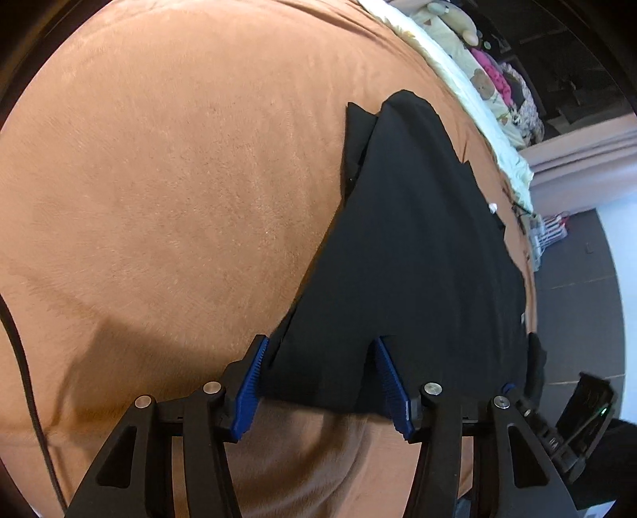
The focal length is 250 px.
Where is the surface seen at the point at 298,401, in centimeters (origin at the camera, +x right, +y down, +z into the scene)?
(-1.2, 7.2, 12.5)

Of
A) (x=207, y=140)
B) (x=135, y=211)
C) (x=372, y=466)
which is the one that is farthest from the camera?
(x=372, y=466)

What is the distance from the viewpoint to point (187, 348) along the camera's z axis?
0.094 m

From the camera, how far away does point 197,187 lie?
10.7 cm

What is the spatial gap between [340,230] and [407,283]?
0.067 metres

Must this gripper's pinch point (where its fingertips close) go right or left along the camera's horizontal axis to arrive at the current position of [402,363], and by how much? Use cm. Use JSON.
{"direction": "right", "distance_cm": 3.2}

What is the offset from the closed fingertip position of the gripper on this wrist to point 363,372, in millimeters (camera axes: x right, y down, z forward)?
(27, 26, 12)

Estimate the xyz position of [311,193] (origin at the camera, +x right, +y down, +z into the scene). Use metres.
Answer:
(-0.005, -0.053, 0.151)

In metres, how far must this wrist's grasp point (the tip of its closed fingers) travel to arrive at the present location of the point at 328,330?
0.009

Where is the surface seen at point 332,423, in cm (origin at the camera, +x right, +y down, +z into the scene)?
(0.8, 9.4, 13.5)

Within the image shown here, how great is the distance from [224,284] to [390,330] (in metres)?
0.110

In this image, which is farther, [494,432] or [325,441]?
[325,441]

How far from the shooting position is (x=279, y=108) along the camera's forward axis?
150 mm

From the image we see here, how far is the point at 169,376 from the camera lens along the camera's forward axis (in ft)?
0.285

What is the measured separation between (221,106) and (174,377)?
0.520 ft

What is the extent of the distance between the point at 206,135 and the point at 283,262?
0.292 feet

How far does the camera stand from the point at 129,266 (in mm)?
83

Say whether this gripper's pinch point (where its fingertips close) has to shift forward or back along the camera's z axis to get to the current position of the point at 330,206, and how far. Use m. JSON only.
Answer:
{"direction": "forward", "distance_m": 0.028}

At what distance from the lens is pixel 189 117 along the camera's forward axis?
4.25 inches

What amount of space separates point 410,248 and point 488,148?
0.832 metres

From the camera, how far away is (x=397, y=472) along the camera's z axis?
165mm

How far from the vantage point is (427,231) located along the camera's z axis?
19.9 cm

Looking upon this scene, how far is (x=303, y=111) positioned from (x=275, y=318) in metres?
0.158

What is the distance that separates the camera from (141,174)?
8.9 cm

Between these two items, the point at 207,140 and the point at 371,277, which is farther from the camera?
the point at 371,277

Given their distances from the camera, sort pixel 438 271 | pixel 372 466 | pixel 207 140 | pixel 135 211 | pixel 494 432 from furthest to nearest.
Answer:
pixel 438 271, pixel 372 466, pixel 207 140, pixel 135 211, pixel 494 432

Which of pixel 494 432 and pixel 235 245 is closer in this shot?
pixel 494 432
